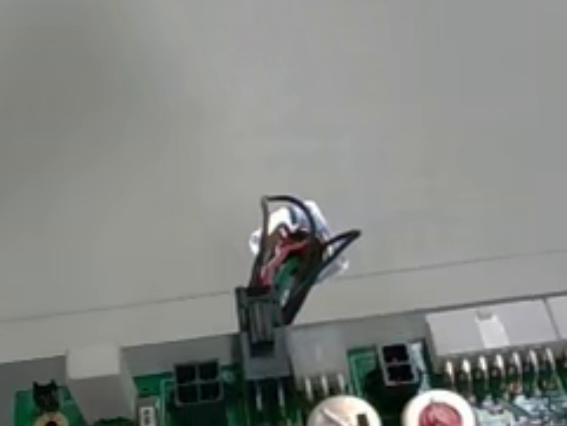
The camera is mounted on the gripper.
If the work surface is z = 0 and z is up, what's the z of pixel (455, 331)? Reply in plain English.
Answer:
Relative to the work surface, the height of pixel (455, 331) is 144 mm.
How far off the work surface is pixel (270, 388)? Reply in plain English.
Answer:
Relative to the work surface, the height of pixel (270, 388) is 139 mm.
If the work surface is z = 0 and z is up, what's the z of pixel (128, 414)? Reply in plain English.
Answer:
Relative to the work surface, the height of pixel (128, 414) is 138 mm.
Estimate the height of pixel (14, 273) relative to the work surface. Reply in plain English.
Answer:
Pixel (14, 273) is 0 mm above the work surface.
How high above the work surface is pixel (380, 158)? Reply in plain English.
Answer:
Measured up from the work surface, pixel (380, 158) is at 0 mm.
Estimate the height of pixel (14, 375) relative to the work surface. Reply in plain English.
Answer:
Relative to the work surface, the height of pixel (14, 375) is 135 mm.
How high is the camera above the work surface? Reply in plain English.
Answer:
The lens's height over the work surface is 350 mm.
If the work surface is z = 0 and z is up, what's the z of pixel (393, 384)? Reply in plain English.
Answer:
Measured up from the work surface, pixel (393, 384) is at 149 mm.
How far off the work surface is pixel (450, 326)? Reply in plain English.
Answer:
Pixel (450, 326) is 144 mm above the work surface.
